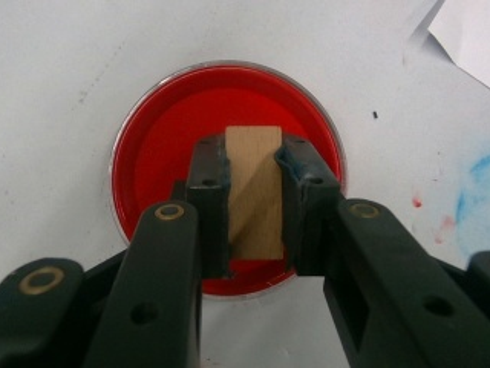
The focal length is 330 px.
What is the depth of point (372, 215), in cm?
7.7
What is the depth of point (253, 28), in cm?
12.4
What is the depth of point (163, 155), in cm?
11.3
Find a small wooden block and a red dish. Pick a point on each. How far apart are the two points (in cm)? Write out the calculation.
Small wooden block: at (253, 141), depth ≈ 9.8 cm
Red dish: at (219, 95), depth ≈ 11.2 cm
Difference across the image ≈ 2.0 cm
Depth difference = 11.2 − 9.8 = 1.4 cm
Straight-line distance = √(difference across the image² + depth difference²) = √(2.0² + 1.4²) = 2.4 cm
